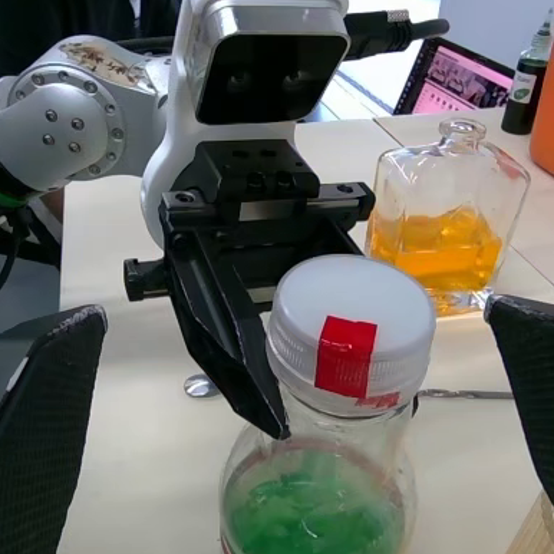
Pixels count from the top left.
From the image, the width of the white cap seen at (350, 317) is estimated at 0.03 m.
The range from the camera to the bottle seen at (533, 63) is 0.67 m.
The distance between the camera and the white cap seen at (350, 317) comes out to 0.11 m.
